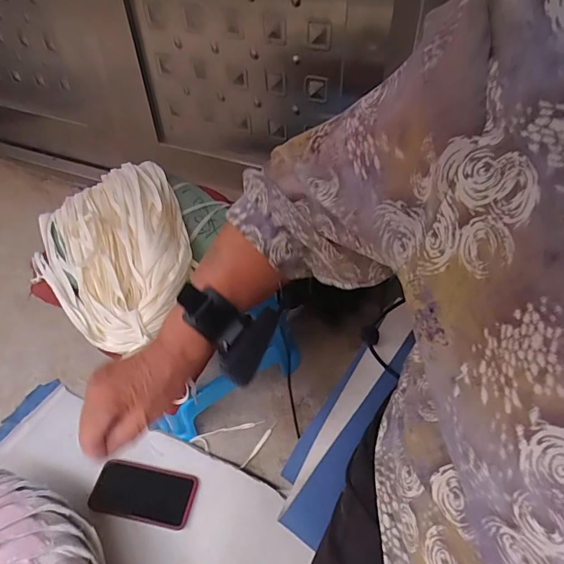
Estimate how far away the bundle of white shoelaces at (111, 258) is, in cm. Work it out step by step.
Edges: (65, 199), (152, 338)
True size across the view ≈ 23.5 cm
Size in the image = √((152 - 65)² + (338 - 199)²) = 164 px
Focal length ≈ 430 px
Depth = focal length · true size / size in the image = 430 · 23.5 / 164 = 61.6 cm
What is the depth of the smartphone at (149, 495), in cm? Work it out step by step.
Edges: (95, 482), (193, 504)
True size across the view ≈ 16.2 cm
Size in the image = √((193 - 95)² + (504 - 482)²) = 100 px
Depth = focal length · true size / size in the image = 430 · 16.2 / 100 = 69.7 cm
